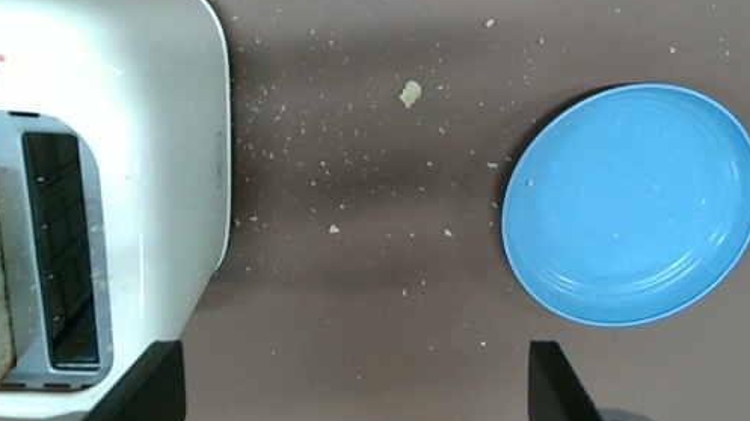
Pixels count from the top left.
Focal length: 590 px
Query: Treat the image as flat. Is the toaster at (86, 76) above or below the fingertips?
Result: above
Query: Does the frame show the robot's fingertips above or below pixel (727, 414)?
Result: above
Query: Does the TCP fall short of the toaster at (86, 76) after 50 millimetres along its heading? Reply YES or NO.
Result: YES
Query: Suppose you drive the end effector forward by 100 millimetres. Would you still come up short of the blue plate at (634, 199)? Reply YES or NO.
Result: YES
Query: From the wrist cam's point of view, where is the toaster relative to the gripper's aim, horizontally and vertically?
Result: 124 millimetres left, then 78 millimetres up
